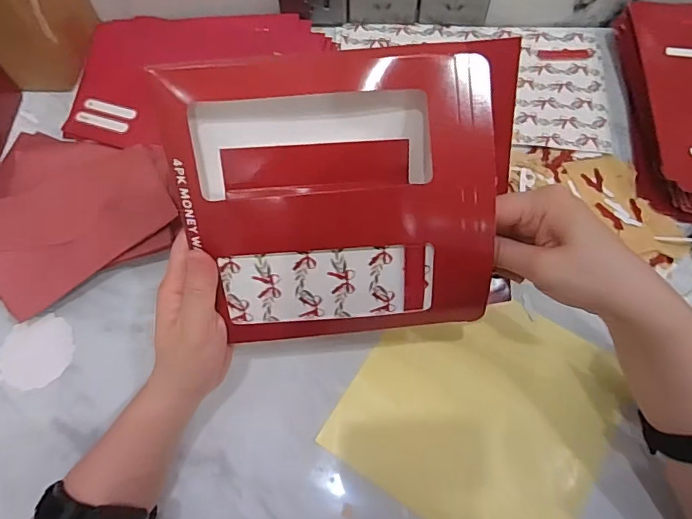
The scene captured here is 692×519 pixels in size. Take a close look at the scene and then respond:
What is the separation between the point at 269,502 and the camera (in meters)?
0.393

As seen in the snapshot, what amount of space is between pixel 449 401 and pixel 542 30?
47.3 centimetres

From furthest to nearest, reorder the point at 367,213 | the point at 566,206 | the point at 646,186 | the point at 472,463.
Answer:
1. the point at 646,186
2. the point at 472,463
3. the point at 367,213
4. the point at 566,206

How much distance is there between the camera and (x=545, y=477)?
40.4 centimetres

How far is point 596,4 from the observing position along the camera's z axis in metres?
0.586

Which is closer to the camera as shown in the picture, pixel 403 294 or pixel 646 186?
pixel 403 294

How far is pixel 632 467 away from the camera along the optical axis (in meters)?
0.404

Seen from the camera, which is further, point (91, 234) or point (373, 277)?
point (91, 234)

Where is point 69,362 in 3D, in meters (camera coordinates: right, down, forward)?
(-0.258, 0.096, 0.442)

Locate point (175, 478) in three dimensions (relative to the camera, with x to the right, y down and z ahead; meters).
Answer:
(-0.145, 0.186, 0.403)

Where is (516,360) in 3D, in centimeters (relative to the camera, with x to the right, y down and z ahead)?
(15.9, 9.4, 44.2)

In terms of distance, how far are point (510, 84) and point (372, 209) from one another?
12.8 centimetres

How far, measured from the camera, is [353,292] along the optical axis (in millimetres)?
337

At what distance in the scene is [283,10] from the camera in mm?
593

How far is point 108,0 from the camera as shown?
0.586 meters

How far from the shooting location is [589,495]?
0.399 m

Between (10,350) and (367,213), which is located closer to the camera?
(367,213)

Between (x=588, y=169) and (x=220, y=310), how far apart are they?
0.418 meters

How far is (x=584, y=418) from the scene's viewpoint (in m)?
0.421

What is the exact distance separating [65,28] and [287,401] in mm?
478

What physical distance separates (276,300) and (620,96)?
49.3cm

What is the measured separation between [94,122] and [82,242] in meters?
0.176

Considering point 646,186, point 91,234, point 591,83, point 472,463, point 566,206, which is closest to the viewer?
point 566,206
